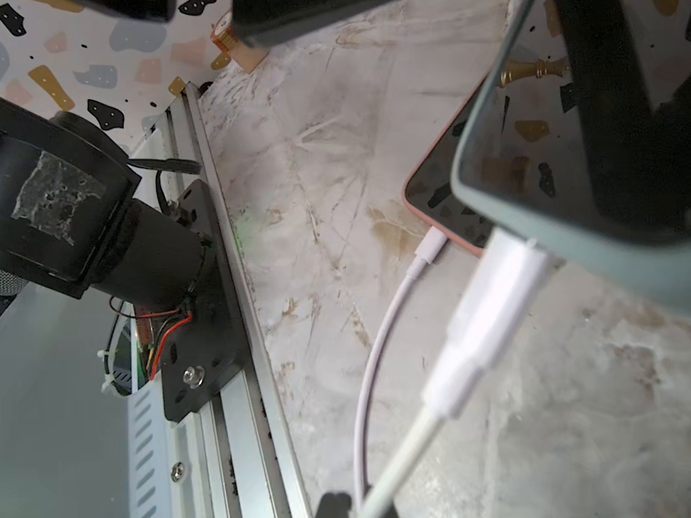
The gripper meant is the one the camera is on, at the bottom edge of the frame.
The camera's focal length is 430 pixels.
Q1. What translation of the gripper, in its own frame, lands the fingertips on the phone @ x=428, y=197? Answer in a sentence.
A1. Getting the fingertips onto the phone @ x=428, y=197 requires moving 1.3 inches to the right, 0.8 inches up and 5.9 inches forward.

